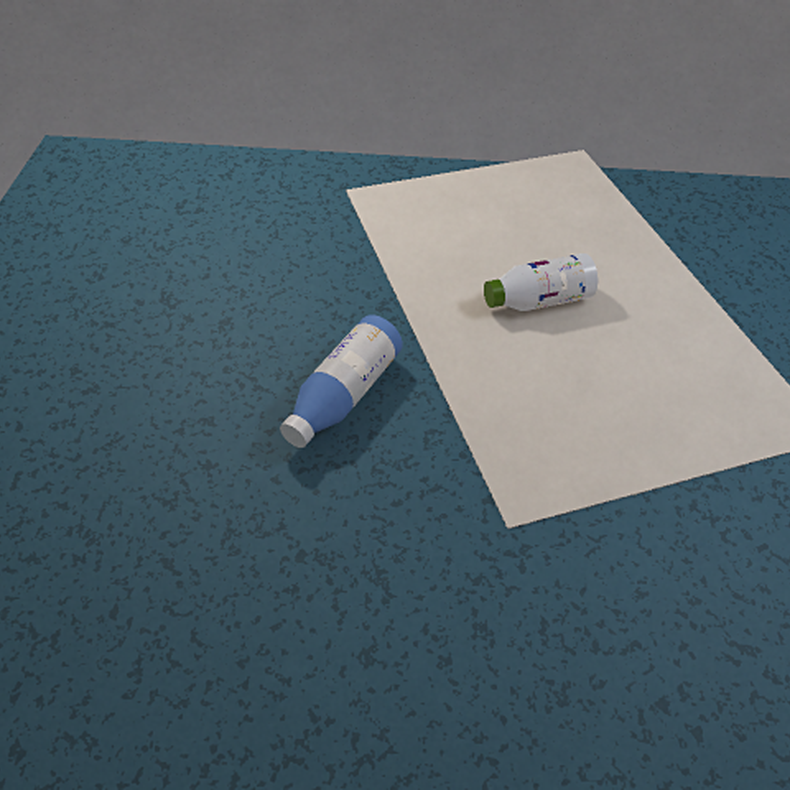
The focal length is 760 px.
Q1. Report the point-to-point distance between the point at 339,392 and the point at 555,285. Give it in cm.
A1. ~28 centimeters

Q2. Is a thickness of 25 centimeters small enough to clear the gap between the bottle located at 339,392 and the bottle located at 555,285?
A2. no

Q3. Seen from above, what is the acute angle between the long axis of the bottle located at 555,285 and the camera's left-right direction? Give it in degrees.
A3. ~17°

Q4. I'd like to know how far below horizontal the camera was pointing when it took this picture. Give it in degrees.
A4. ~50°

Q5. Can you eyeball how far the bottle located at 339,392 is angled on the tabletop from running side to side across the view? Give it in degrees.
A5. ~59°

